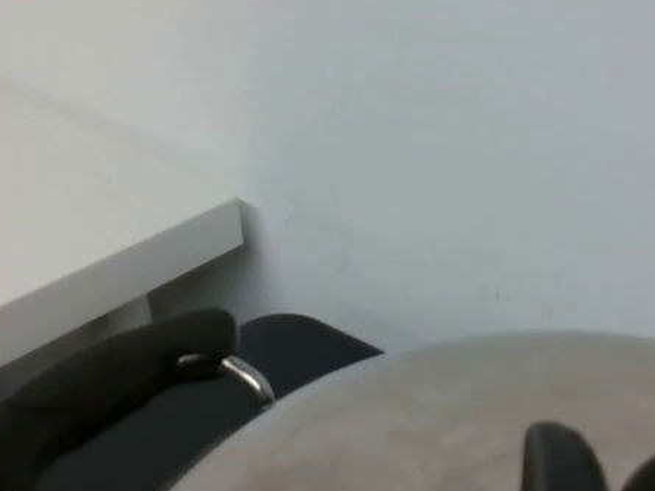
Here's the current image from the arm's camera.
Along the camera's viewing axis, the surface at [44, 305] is 0.506 metres out.
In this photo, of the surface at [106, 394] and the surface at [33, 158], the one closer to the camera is the surface at [106, 394].
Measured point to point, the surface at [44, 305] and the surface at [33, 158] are 0.172 metres apart.
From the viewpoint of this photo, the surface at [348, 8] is 0.457 metres away.
